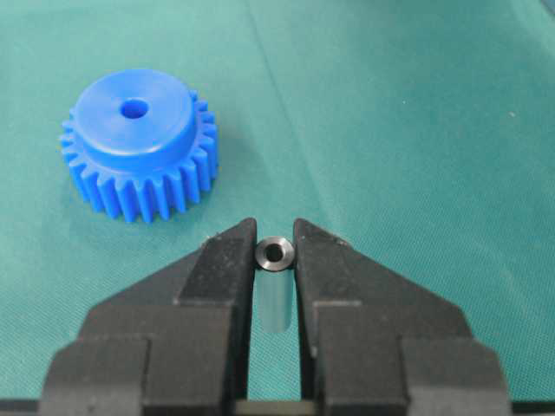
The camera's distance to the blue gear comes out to 27.0cm.
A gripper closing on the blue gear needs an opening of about 7.9cm.
